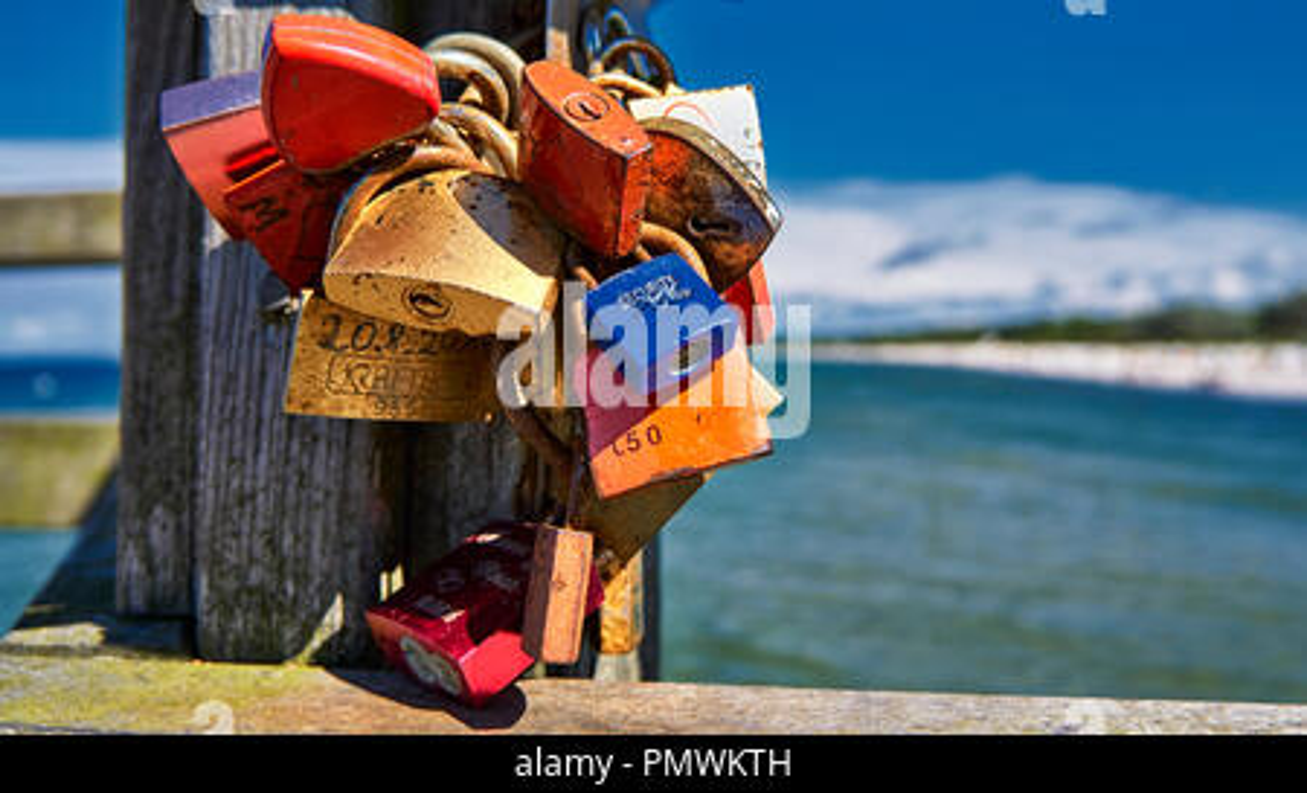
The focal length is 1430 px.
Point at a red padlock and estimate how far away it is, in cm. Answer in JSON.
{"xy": [466, 617], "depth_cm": 32.7}
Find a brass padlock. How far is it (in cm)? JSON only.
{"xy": [448, 257], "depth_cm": 29.3}
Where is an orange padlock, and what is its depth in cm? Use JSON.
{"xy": [672, 425], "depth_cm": 30.0}
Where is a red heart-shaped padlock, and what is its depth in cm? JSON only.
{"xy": [341, 91], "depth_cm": 29.1}
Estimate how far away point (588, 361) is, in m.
0.298
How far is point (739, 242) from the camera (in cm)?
31.2
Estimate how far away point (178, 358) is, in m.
0.415
